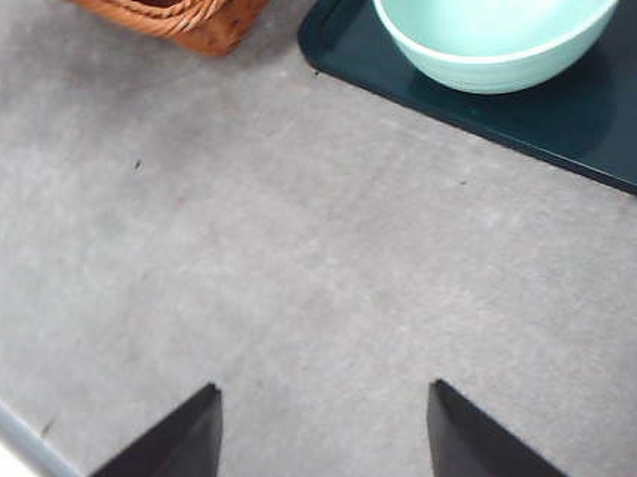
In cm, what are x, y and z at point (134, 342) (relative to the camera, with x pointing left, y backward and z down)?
(9.8, -35.6, 5.6)

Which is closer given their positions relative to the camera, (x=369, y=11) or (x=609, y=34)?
(x=609, y=34)

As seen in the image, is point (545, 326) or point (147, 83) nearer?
point (545, 326)

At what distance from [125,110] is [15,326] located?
0.15m

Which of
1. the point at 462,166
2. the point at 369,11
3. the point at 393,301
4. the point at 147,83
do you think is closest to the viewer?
the point at 393,301

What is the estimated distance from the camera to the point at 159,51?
447 millimetres

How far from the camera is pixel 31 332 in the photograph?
1.241 ft

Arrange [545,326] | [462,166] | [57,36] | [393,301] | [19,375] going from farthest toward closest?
[57,36] → [19,375] → [462,166] → [393,301] → [545,326]

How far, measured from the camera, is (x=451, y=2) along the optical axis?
14.62 inches

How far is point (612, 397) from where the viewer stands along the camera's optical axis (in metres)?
0.28

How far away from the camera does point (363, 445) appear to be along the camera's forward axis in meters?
0.30

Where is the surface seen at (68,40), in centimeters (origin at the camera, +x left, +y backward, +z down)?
(17.7, -47.8, -14.0)

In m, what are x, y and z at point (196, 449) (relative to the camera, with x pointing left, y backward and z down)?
(0.019, -0.102, 0.032)

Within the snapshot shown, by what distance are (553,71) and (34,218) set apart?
1.015ft

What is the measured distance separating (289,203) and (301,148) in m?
0.04

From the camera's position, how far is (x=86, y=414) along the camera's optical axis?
1.136 ft

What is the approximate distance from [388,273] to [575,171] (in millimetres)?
103

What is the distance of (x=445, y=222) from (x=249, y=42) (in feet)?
0.60

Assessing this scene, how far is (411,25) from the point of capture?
0.35 meters

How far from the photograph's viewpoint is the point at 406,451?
29.3cm

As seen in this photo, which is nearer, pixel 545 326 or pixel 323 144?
pixel 545 326

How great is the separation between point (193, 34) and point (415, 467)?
10.55 inches

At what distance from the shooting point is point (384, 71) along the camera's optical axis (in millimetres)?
382
